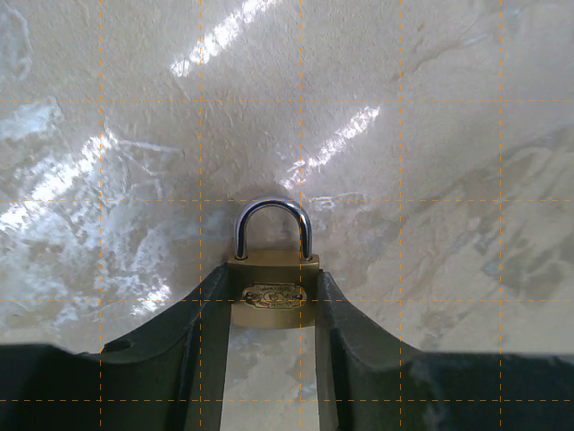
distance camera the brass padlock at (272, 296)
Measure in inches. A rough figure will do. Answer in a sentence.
I'd say 6 in.
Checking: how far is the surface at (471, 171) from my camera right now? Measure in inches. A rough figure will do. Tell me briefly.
Close to 6 in.
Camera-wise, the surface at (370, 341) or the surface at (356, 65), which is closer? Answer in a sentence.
I'd say the surface at (370, 341).
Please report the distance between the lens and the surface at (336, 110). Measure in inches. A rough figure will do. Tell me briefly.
Somewhere near 5 in.
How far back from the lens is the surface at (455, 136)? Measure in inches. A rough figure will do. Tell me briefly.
6 in or so.
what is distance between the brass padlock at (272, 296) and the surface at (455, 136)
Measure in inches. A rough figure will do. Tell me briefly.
Roughly 4 in.
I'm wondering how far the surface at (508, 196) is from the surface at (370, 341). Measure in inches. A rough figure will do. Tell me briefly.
Looks like 5 in.
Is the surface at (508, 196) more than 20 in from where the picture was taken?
No.
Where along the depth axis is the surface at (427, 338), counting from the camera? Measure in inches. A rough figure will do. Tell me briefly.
Close to 7 in.
